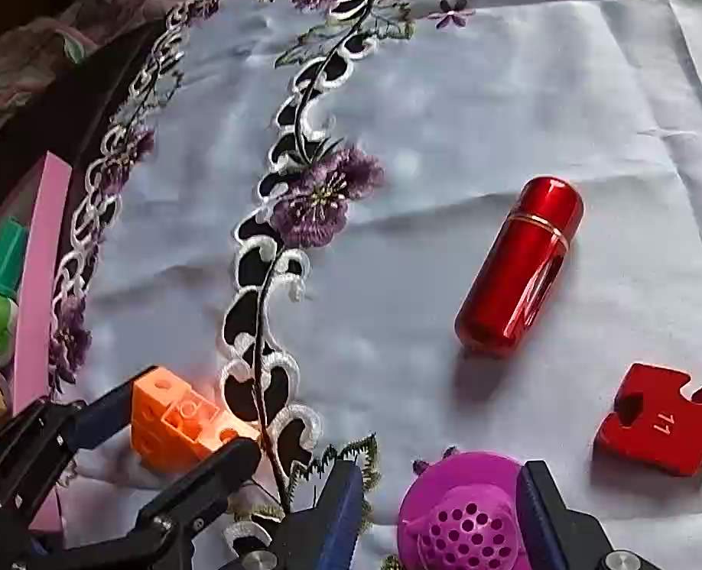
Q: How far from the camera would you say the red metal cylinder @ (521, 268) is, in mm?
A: around 156 mm
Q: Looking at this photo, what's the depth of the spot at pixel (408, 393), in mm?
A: around 174 mm
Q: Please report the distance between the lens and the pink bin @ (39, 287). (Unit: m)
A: around 0.283 m
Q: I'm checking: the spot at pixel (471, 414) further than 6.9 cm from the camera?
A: yes
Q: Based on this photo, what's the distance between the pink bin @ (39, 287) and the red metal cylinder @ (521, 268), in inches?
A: around 12.2 in
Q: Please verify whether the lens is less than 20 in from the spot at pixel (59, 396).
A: yes
